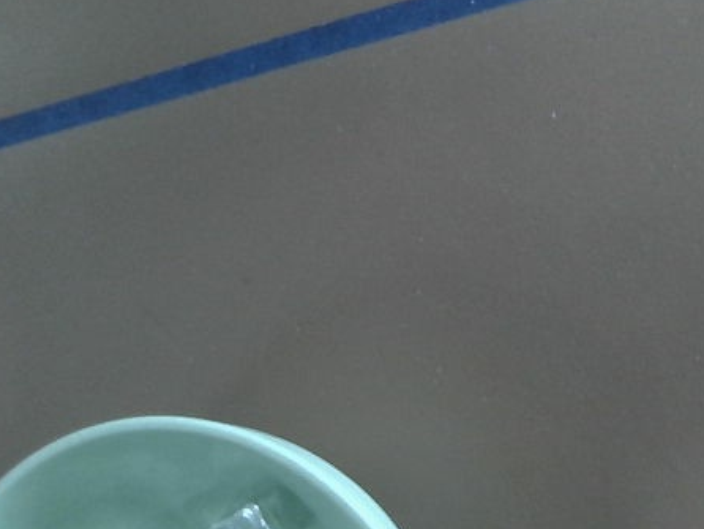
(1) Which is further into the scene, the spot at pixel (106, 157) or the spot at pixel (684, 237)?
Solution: spot at pixel (106, 157)
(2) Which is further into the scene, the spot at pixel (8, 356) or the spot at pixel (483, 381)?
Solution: spot at pixel (8, 356)
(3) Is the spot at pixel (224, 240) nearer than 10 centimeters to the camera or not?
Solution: no
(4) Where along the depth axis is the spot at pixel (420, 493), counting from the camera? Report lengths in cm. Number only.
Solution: 20.9
